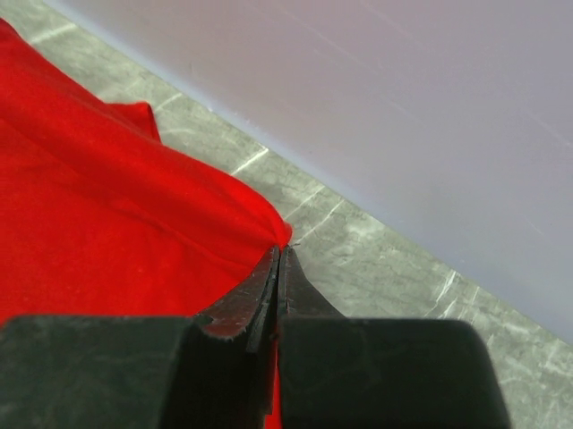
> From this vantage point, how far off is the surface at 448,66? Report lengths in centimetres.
13.4 centimetres.
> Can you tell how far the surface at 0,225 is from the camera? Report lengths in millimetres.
The camera is 189 millimetres from the surface at 0,225.
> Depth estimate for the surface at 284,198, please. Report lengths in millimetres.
Roughly 236 millimetres from the viewpoint.
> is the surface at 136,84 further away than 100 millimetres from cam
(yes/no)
Yes.
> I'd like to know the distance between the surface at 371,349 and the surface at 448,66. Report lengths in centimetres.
Approximately 13.3 centimetres.
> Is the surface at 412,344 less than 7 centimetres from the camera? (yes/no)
Yes.
